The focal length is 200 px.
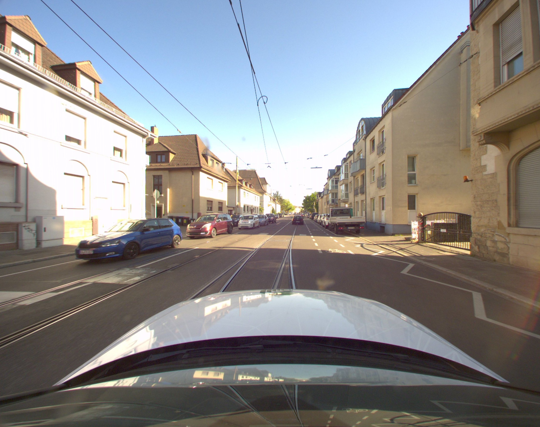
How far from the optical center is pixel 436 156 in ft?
46.1

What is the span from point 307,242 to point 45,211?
1269 cm

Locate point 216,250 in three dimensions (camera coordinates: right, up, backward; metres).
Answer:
(-2.36, -1.57, -8.35)

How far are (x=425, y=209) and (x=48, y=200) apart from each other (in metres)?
21.7

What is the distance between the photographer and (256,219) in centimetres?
2179

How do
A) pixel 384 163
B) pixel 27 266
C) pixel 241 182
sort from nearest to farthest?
pixel 27 266, pixel 384 163, pixel 241 182

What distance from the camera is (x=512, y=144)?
6064mm

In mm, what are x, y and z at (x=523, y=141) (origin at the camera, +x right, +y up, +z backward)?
(7167, 2011, -5800)

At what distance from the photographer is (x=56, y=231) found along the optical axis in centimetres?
947

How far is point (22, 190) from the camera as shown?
8.71 meters

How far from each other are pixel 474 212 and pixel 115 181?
18716 millimetres

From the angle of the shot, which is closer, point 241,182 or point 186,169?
point 186,169

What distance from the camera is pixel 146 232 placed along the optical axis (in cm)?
771

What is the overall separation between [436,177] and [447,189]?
107 centimetres

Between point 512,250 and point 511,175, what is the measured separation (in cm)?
229

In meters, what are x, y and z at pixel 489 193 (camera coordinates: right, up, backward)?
(7.33, 0.64, -6.86)

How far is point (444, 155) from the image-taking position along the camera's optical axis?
1400 cm

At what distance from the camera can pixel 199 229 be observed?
1285cm

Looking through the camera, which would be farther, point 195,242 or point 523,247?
point 195,242

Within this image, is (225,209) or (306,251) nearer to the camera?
(306,251)

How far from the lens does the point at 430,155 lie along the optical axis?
14106mm

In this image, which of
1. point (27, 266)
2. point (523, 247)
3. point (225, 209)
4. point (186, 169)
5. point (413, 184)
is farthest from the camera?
point (225, 209)

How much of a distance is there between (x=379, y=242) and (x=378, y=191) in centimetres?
703
